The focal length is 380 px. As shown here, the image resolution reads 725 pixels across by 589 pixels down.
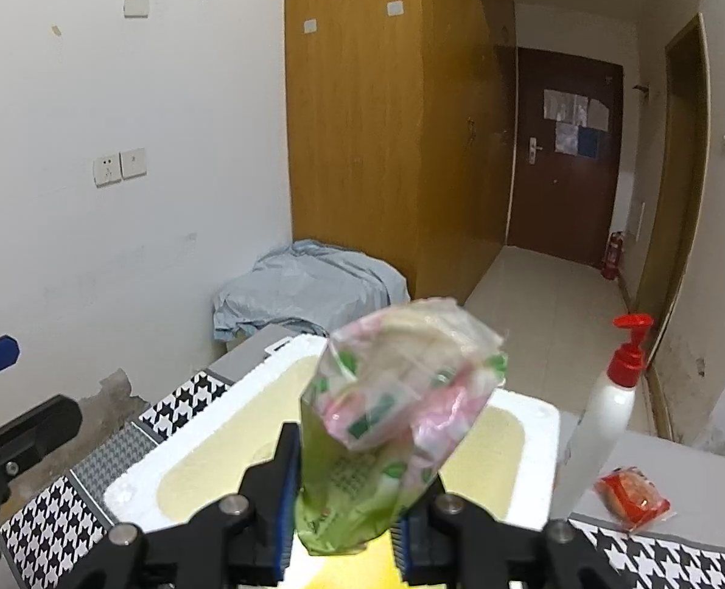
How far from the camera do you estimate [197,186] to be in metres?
1.125

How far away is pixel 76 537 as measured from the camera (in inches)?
8.49

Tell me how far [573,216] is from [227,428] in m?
3.745

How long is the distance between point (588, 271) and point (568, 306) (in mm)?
1032

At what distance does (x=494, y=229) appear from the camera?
2.891m

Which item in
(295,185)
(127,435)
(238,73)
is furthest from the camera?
(295,185)

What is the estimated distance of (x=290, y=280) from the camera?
134.1 cm

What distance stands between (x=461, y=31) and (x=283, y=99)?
0.885m

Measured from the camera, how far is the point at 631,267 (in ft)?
8.072

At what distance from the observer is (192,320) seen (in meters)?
1.226

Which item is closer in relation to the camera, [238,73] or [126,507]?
[126,507]

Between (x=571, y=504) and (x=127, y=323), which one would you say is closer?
(x=571, y=504)

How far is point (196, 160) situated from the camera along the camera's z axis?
1095 mm

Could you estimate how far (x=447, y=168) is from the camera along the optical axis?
4.920ft

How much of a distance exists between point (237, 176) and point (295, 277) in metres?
0.442

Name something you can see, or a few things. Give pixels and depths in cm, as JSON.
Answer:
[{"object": "small red packet", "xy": [632, 496], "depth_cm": 25.2}, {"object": "open white foam box", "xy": [534, 429], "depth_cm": 17.2}]

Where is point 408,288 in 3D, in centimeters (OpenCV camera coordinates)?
(18.1, -2.4, 146.0)

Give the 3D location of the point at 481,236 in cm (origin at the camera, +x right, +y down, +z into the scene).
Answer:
(82.0, -40.7, 246.7)
